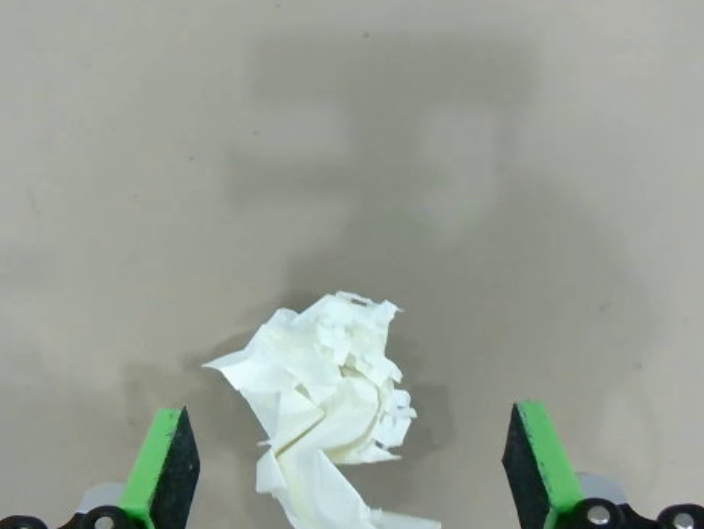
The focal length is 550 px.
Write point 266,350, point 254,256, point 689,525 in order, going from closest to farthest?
1. point 689,525
2. point 266,350
3. point 254,256

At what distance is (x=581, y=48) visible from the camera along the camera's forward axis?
142mm

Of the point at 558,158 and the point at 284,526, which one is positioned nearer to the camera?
the point at 558,158

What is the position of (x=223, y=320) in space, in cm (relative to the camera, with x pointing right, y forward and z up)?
(-3.8, 16.3, -1.7)

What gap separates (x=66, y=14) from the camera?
14.5 cm

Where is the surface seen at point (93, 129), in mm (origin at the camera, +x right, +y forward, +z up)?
(-78, 152, 41)

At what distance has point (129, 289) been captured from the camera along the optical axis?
16.2cm

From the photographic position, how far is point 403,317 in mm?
160

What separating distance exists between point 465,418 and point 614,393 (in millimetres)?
50

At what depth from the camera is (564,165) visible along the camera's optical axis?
14.9cm

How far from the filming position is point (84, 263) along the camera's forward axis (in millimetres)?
161

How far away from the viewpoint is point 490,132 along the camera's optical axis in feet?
0.488

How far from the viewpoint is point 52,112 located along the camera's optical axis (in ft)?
0.497

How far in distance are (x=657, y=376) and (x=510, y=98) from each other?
10.2 centimetres

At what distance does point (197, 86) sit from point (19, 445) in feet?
0.485

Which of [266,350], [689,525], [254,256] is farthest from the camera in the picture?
[254,256]

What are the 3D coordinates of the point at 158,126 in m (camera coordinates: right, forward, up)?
(-0.056, 0.152, 0.040)

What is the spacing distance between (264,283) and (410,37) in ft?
0.266

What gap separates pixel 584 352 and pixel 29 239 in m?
0.180

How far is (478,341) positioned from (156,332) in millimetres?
98

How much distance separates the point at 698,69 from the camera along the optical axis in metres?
0.141

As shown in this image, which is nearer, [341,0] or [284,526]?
[341,0]

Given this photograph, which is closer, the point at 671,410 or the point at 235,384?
the point at 235,384
